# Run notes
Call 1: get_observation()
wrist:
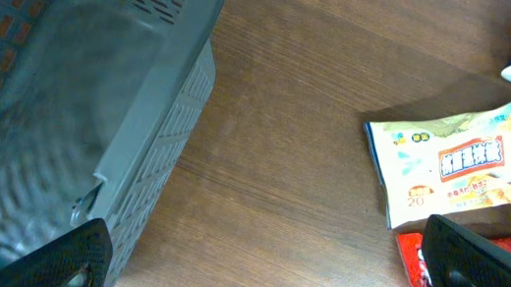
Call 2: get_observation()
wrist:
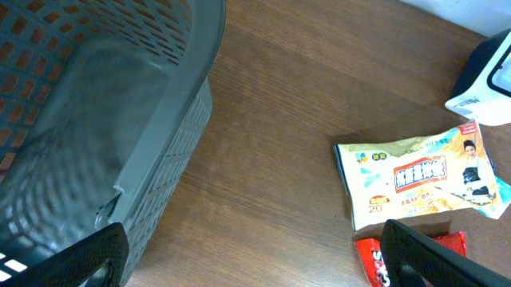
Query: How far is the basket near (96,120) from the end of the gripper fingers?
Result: approx 0.398 meters
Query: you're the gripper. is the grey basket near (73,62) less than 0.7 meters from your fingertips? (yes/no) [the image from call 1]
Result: Yes
